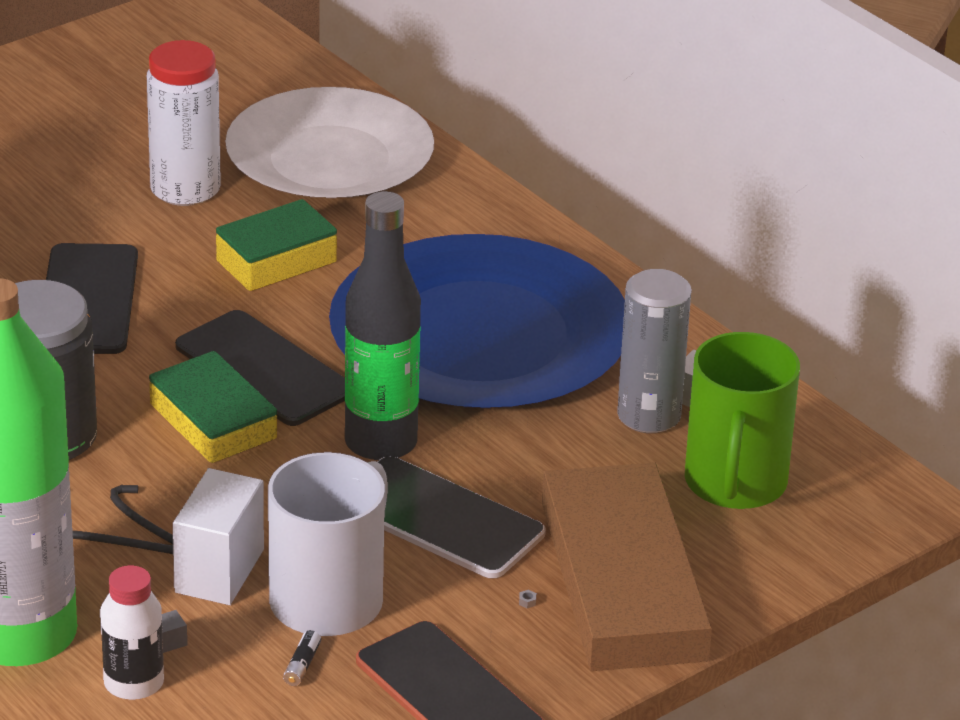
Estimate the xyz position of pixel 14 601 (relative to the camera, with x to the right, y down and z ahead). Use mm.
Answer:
(-343, 178, 2439)

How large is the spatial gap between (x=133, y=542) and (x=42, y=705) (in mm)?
193

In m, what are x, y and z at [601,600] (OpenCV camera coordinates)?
(0.092, 0.182, 2.506)

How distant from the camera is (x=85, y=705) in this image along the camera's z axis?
2442 millimetres

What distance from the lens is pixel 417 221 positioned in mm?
2983

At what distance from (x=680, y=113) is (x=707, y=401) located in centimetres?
50.0

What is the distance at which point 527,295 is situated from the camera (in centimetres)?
288.5

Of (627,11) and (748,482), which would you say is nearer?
(748,482)

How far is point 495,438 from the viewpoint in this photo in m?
2.723

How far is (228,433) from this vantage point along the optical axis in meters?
2.677

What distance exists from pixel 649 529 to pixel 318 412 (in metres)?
0.323

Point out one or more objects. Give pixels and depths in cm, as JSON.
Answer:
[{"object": "nut", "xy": [527, 599], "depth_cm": 254.6}, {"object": "bottle", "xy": [132, 635], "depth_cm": 241.3}]

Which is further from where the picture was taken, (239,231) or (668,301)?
(239,231)

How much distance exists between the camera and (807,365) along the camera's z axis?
118.89 inches

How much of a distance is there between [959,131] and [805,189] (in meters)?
0.222

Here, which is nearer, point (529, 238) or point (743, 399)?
point (743, 399)

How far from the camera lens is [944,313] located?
283.9 cm

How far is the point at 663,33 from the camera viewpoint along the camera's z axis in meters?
3.018
